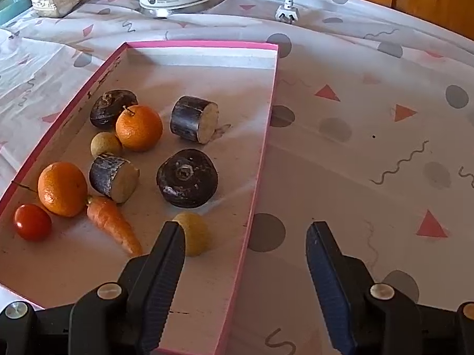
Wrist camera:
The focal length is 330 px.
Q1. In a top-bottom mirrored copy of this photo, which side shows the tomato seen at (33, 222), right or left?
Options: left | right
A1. left

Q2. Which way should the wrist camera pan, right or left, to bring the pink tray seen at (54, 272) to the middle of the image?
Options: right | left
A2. left

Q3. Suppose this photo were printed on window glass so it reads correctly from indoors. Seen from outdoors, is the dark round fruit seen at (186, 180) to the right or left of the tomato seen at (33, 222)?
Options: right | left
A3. left

